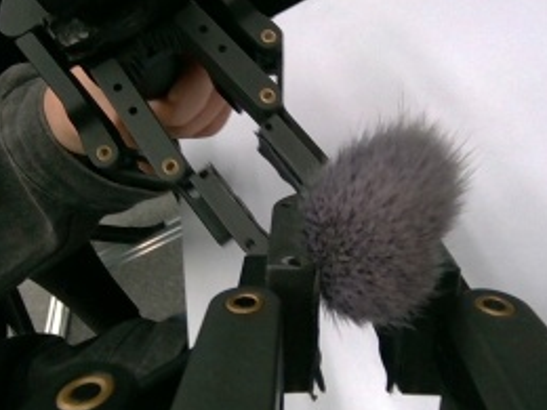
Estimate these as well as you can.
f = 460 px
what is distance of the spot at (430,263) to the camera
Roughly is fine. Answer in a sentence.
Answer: The spot at (430,263) sits about 0.08 meters away.
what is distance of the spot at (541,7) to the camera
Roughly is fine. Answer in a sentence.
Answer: The spot at (541,7) sits about 0.31 meters away.
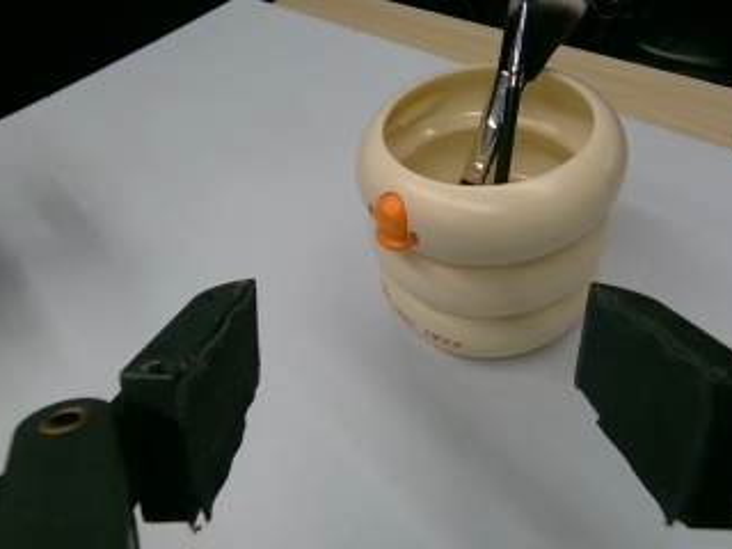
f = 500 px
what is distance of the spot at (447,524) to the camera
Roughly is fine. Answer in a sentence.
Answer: The spot at (447,524) sits about 0.19 meters away.
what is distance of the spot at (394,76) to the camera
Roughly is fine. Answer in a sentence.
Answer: The spot at (394,76) sits about 0.41 meters away.
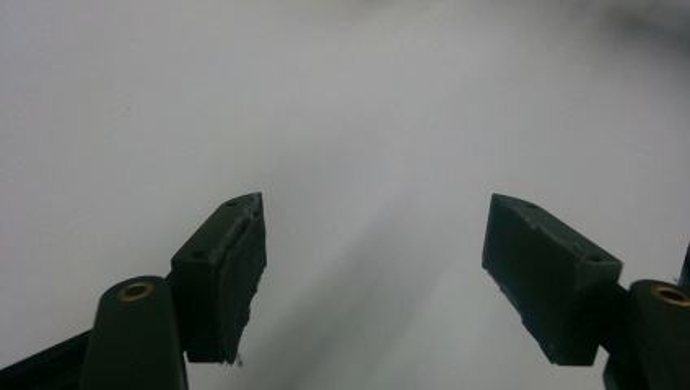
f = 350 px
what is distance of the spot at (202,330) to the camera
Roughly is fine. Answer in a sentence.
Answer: The spot at (202,330) sits about 0.07 meters away.
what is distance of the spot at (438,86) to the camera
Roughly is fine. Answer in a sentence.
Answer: The spot at (438,86) sits about 0.24 meters away.
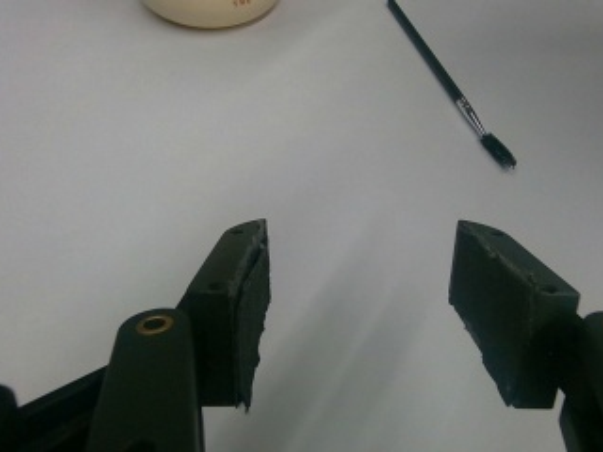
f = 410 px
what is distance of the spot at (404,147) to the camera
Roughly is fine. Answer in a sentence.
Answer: The spot at (404,147) sits about 0.23 meters away.
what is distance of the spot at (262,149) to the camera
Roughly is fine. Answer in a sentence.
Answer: The spot at (262,149) sits about 0.23 meters away.
